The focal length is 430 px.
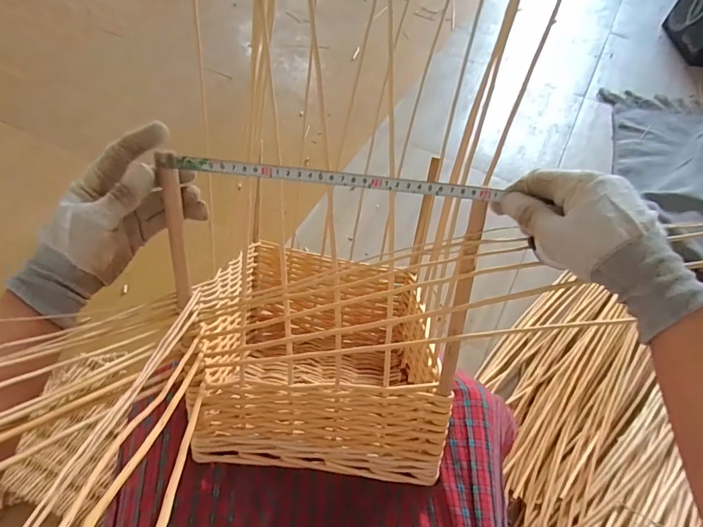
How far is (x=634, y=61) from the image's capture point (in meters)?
1.736

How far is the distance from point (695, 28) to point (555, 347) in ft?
5.053

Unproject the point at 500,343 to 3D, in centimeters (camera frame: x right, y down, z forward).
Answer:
(36.3, 19.5, 103.9)

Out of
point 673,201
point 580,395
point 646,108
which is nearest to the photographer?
point 580,395

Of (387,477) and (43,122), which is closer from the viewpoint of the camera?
(387,477)

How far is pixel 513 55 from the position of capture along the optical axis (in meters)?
1.673

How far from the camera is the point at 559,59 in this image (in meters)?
1.670

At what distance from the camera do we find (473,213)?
0.406m

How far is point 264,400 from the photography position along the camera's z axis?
489 mm

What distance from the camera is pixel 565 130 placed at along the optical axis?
1486 millimetres

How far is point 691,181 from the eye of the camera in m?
1.257

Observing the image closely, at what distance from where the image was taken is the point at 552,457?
849 mm

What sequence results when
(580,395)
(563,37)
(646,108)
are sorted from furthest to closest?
(563,37) > (646,108) > (580,395)

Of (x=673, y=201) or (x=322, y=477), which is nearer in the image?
(x=322, y=477)

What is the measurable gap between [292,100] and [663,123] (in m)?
1.290

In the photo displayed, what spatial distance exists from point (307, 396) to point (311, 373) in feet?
0.620

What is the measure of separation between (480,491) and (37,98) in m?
1.963

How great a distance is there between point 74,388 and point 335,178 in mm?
285

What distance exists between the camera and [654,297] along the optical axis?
0.959ft

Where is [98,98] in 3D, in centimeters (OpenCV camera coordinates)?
(-100.8, -65.5, 170.6)

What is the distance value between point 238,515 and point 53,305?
0.324 meters

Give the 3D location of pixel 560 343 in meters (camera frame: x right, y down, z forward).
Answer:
(0.488, 0.187, 0.999)

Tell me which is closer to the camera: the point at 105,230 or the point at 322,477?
the point at 105,230
